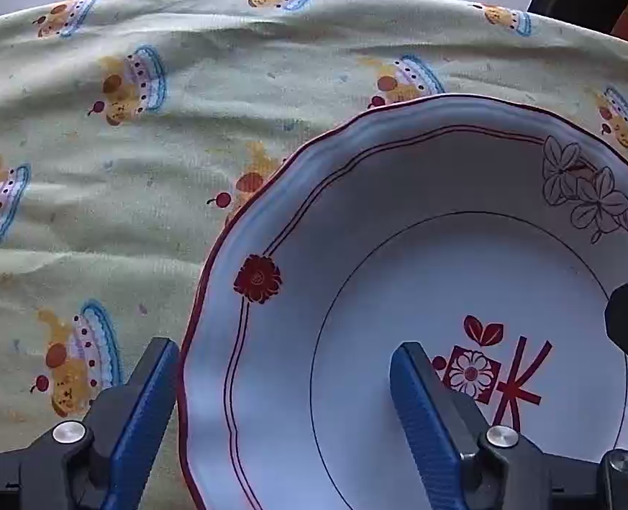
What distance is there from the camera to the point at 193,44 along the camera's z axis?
174mm

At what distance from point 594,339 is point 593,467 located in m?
0.07

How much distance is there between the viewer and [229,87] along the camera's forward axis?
16.9 cm

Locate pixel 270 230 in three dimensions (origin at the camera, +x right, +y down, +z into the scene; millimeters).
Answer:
(-12, -6, 116)

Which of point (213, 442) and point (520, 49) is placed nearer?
point (213, 442)

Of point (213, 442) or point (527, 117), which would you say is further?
point (527, 117)

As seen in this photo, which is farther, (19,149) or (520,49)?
(520,49)

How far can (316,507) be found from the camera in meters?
0.11

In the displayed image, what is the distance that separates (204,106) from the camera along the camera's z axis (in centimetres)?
16.5

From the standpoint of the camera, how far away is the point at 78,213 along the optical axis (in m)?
0.15

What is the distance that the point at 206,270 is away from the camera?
0.362 ft

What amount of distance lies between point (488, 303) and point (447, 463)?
0.230 ft

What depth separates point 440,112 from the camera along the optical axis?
13.1cm

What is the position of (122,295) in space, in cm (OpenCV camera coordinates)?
(-6.4, 1.4, 13.9)

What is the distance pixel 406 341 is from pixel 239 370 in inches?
1.87

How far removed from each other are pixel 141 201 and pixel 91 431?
9.5 centimetres

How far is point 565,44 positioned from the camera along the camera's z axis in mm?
189
